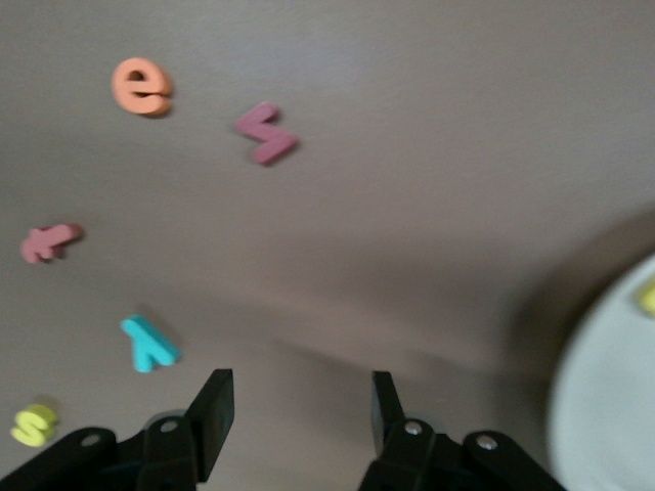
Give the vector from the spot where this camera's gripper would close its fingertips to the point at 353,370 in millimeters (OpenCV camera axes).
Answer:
(24, 9, 57)

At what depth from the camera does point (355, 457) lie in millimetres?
232

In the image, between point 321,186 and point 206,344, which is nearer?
point 321,186

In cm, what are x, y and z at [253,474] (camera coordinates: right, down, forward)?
(-4.7, 14.0, 24.3)

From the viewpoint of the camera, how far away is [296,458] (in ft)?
0.778

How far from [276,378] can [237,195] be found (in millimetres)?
106

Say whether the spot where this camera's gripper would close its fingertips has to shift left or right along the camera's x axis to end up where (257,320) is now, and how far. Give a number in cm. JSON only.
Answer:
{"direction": "left", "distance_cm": 3.0}

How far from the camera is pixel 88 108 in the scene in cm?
20.6

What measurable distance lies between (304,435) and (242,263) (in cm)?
10.9

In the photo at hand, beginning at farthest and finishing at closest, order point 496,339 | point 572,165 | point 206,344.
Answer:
point 206,344, point 496,339, point 572,165

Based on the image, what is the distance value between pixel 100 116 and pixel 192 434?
0.174 metres

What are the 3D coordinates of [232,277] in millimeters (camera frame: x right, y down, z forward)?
(-53, 17, 217)

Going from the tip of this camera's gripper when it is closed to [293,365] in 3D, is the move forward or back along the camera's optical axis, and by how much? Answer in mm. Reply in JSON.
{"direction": "forward", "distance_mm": 60}

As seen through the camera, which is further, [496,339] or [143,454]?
[496,339]

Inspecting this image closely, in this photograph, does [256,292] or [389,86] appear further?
[256,292]

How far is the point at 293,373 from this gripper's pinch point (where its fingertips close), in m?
0.063

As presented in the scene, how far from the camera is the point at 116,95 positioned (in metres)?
0.202

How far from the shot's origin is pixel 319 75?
0.190m

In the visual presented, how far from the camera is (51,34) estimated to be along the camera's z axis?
0.200 m

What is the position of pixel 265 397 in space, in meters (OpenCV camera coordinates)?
(-0.038, 0.088, 0.230)

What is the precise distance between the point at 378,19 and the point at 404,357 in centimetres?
17.0

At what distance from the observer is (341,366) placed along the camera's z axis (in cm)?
22.1

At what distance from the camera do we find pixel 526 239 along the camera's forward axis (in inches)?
7.67

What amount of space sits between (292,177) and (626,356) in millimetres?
189

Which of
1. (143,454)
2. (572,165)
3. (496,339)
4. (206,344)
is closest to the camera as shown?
(143,454)

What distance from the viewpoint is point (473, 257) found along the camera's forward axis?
20.0cm

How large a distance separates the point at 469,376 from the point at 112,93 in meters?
0.240
